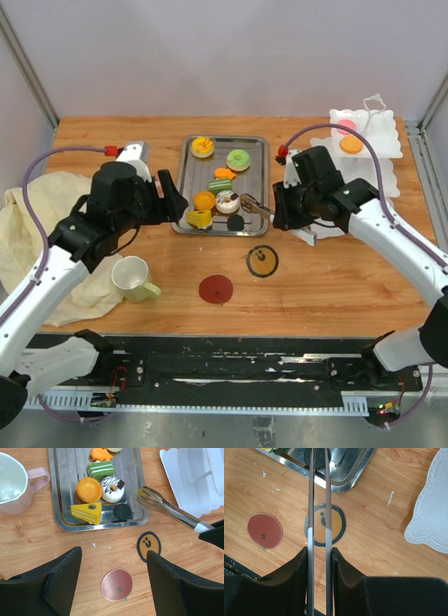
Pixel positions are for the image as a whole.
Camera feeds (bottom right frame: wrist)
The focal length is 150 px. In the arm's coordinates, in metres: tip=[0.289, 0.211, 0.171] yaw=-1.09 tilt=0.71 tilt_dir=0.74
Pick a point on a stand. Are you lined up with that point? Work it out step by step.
Stand: at (446, 511)
Spot straight below the gripper: (341, 526)
Error right in the picture: about 0.179 m
Error up in the picture: about 0.033 m
Picture right, in the arm's axes = (cos(yaw), sin(yaw)) = (cos(-1.09), sin(-1.09)) = (0.462, -0.887)
Picture up, in the arm's axes = (-sin(yaw), cos(yaw)) = (0.887, 0.462)
Move = error right * picture right + error up * picture up = 0.179 * (0.462, -0.887) + 0.033 * (0.887, 0.462) = (0.112, -0.144) m
Target = tip + move = (0.289, 0.211) + (0.112, -0.144) = (0.401, 0.067) m
Length of the move = sqrt(0.112^2 + (-0.144)^2) = 0.182 m
Lined up (within 0.02 m)? 0.182 >= 0.02, so no
